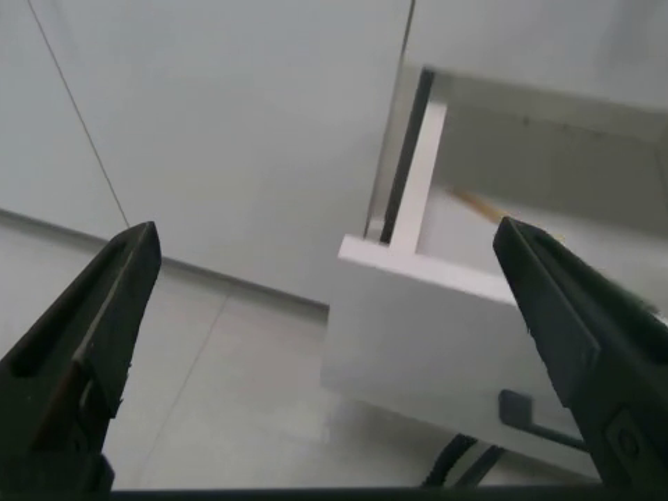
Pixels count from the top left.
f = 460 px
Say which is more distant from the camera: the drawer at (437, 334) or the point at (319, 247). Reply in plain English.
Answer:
That would be the point at (319, 247).
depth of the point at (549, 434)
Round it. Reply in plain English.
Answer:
The camera is 35 centimeters from the point at (549, 434).
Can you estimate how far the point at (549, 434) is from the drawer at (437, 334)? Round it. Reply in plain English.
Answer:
My estimate is 12 centimeters.
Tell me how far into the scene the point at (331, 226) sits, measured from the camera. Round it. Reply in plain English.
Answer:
The camera is 57 centimeters from the point at (331, 226).
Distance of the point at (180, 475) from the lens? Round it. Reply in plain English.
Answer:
Somewhere near 63 centimeters.
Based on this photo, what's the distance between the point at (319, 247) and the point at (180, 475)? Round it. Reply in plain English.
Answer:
38 centimeters or so.
